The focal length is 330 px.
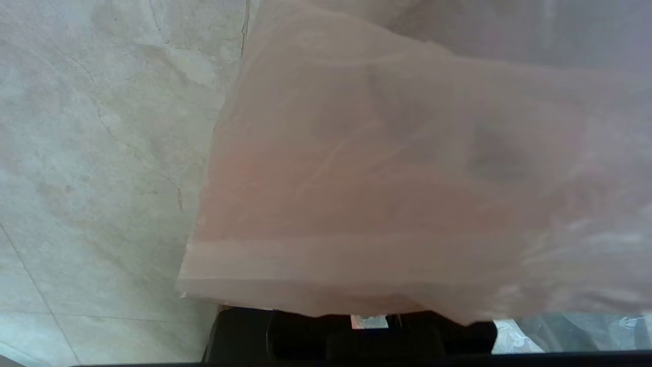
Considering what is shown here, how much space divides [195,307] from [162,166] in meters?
0.312

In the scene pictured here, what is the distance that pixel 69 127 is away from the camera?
371mm

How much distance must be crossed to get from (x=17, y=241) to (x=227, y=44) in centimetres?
44.4

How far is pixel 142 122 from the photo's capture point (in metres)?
0.370

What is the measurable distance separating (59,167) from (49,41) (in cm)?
16.1

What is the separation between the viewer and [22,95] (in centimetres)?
34.4

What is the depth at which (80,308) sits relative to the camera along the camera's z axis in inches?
23.58

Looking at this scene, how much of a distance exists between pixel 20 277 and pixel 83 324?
15.8 cm

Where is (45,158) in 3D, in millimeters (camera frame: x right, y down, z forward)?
(-333, -35, 396)

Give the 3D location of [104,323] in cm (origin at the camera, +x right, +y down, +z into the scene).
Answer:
(-42.1, 26.0, 63.3)

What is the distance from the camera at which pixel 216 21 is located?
304 mm

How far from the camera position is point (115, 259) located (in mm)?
515

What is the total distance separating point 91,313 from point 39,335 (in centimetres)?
15.6

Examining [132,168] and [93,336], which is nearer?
[132,168]

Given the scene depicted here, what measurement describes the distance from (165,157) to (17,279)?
0.384 metres

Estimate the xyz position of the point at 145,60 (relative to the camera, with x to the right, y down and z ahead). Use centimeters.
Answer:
(-17.5, -12.5, 32.5)

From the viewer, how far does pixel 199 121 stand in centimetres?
37.0

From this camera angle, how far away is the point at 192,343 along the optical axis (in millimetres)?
681

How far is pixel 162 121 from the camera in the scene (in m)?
0.369

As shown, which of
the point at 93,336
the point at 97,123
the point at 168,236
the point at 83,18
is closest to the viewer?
the point at 83,18

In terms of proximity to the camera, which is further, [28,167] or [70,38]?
[28,167]

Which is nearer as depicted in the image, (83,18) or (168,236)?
(83,18)

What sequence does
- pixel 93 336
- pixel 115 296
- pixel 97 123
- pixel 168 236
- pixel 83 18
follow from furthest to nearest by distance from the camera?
pixel 93 336 > pixel 115 296 > pixel 168 236 > pixel 97 123 > pixel 83 18
